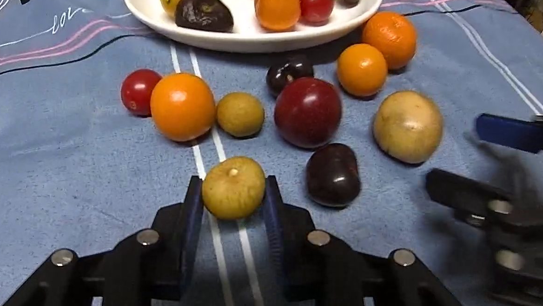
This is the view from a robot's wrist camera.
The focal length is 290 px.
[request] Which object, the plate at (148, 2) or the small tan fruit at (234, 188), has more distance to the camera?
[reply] The plate.
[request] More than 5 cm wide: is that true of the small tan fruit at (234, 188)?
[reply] No.
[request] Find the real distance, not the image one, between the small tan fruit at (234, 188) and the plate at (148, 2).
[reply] 22.0 cm.
